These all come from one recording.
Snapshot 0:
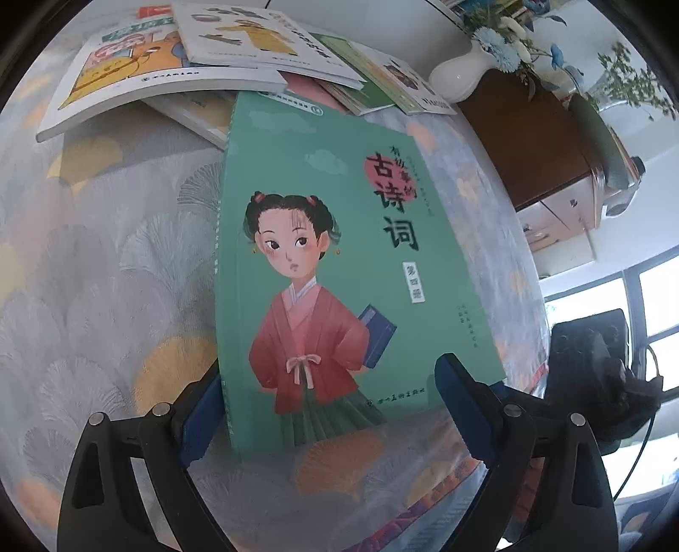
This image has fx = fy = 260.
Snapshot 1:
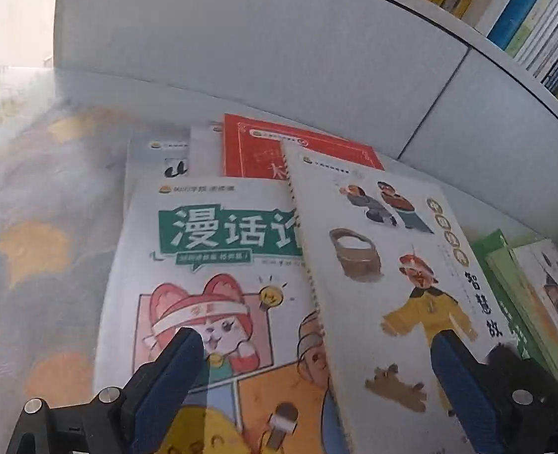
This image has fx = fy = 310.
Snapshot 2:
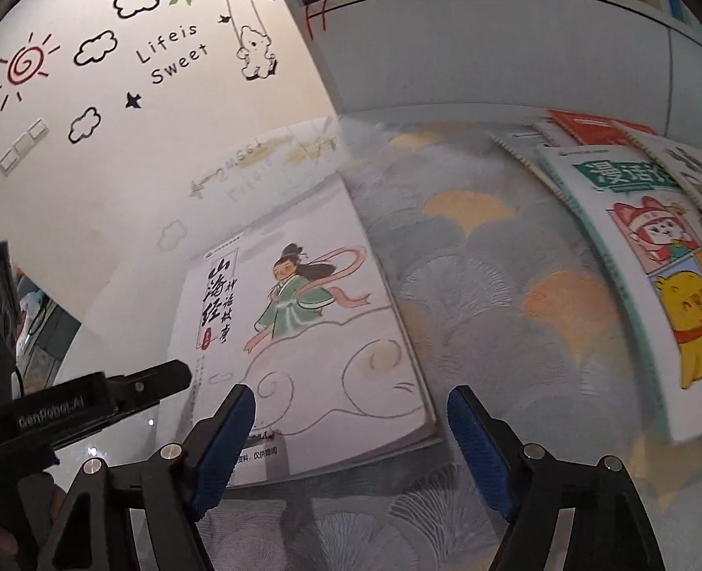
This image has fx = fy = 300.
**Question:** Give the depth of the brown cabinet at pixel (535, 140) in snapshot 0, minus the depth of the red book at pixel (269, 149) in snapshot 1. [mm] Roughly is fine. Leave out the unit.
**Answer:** 140

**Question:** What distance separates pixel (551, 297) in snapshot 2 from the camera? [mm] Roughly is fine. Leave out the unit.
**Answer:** 128

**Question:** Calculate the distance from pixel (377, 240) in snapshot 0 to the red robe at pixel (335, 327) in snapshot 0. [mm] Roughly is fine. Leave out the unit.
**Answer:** 61

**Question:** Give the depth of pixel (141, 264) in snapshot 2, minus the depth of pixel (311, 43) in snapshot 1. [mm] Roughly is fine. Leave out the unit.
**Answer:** 64

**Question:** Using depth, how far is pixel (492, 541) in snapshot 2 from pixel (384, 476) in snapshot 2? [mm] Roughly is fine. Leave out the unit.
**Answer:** 55

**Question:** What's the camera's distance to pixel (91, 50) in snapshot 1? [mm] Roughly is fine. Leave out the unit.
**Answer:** 276

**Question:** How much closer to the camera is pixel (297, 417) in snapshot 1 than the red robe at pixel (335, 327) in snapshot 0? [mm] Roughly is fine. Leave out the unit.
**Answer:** 23

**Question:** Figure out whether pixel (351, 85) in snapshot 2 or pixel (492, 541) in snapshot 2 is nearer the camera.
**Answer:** pixel (492, 541) in snapshot 2

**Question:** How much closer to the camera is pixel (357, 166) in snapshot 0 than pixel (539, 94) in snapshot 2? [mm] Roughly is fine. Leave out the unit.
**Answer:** 103

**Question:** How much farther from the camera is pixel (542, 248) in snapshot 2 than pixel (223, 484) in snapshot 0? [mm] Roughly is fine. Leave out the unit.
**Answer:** 61

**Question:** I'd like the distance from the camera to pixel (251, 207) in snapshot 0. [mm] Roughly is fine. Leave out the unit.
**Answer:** 116

